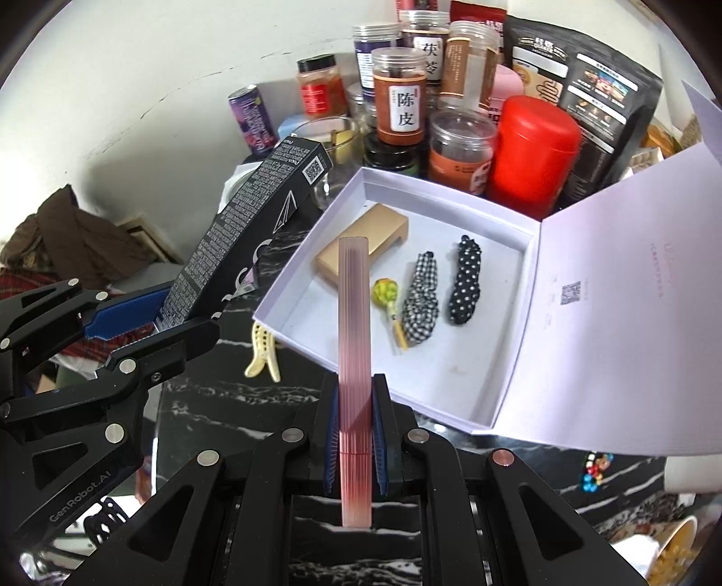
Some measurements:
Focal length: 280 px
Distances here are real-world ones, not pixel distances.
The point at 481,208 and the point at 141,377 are 321 mm apart.
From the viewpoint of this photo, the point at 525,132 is 206 mm away.
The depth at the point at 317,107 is 345 mm.
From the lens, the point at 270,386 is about 267 mm away.
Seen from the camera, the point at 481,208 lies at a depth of 272 mm.
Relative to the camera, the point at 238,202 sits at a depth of 111 mm.
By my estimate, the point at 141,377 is 74 mm from the camera.
